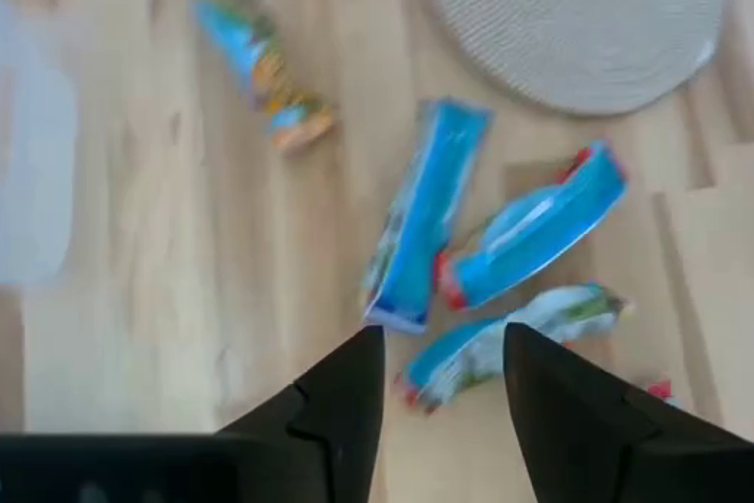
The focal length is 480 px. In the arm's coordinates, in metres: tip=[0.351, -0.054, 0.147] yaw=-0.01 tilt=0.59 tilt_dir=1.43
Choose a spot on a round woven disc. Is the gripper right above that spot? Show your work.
Round woven disc: pixel (593, 53)
Going straight down, the gripper lands at: (402, 365)
Gap right in the image ≈ 0.116 m
Gap up in the image ≈ 0.187 m
Image right, in the arm's axes = (cos(yaw), sin(yaw)) = (cos(-0.01), sin(-0.01)) = (1.000, -0.010)
Image up, in the arm's axes = (-sin(yaw), cos(yaw)) = (0.010, 1.000)
Move = gap right * image right + gap up * image up = 0.116 * (1.000, -0.010) + 0.187 * (0.010, 1.000) = (0.118, 0.186) m
Target = tip + move = (0.351, -0.054) + (0.118, 0.186) = (0.469, 0.132) m
Distance to move = sqrt(0.118^2 + 0.186^2) = 0.220 m
Lined up (within 0.02 m)? 0.220 >= 0.02, so no
